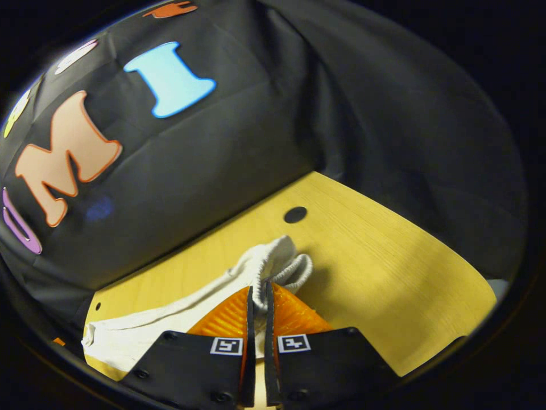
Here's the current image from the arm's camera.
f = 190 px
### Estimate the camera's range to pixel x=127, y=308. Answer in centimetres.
31.9 centimetres

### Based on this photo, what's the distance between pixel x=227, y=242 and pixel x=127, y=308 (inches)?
15.9 inches

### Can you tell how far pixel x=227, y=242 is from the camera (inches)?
17.1 inches

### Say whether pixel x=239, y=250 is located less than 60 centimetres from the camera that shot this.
yes

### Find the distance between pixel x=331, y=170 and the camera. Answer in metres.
0.573 metres

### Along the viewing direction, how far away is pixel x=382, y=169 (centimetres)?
53.8 centimetres

